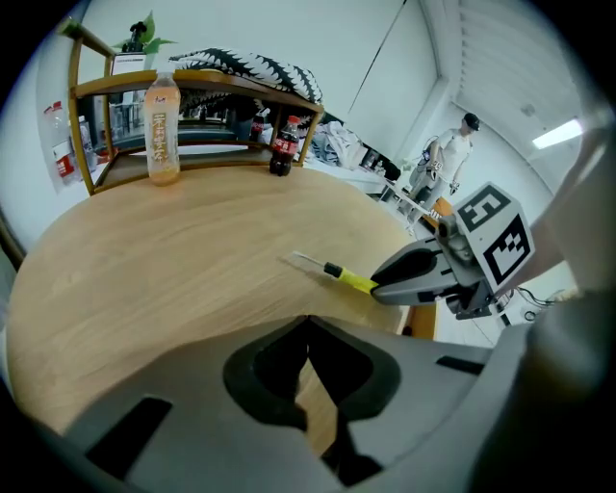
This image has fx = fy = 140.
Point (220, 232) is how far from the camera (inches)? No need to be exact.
7 in
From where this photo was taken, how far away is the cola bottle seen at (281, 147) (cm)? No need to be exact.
33 cm
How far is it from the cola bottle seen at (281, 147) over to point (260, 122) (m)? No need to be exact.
0.51 m
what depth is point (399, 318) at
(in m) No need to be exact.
0.19 m
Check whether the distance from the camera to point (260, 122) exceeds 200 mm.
Yep
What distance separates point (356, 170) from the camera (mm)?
1377 mm
